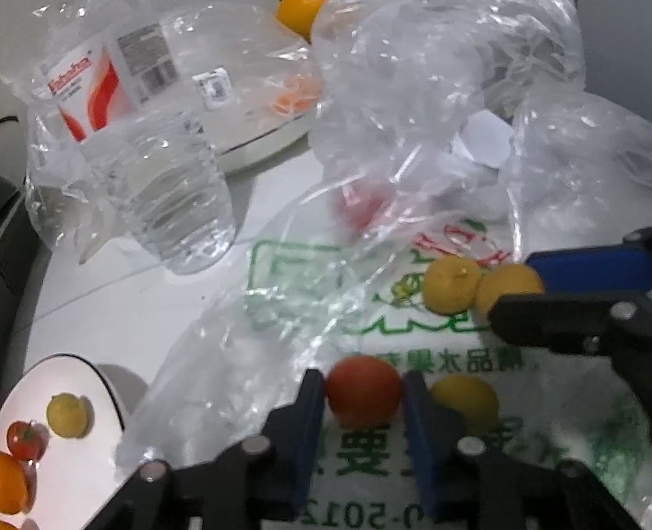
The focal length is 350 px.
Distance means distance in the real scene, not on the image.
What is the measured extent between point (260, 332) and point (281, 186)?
137mm

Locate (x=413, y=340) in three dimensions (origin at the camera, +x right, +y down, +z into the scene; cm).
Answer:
(3.7, 3.2, 14.2)

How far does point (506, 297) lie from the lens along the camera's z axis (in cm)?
9.9

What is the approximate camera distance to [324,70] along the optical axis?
145 millimetres

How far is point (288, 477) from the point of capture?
0.07 m

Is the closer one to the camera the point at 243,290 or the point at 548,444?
the point at 548,444

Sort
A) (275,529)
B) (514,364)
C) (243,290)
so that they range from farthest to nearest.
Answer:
(243,290) > (514,364) > (275,529)

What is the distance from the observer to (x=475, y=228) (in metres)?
0.15

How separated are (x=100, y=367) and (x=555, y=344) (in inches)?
9.27

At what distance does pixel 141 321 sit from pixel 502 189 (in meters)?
0.21

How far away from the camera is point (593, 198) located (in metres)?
0.13

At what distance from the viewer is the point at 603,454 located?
0.08 meters

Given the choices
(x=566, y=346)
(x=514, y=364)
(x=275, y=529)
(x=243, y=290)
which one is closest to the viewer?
(x=566, y=346)

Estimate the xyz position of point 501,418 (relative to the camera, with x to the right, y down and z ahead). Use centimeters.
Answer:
(6.5, 5.7, 10.8)

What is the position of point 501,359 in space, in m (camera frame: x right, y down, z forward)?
(0.071, 0.038, 0.124)

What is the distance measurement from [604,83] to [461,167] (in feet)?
1.50

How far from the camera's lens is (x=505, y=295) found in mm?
102

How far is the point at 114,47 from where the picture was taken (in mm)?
113

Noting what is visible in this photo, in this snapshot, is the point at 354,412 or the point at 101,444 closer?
the point at 354,412

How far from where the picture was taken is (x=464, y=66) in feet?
0.44

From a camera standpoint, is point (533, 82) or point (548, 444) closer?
point (548, 444)

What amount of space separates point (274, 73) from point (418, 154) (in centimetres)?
16.9

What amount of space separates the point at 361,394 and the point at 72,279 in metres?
0.30
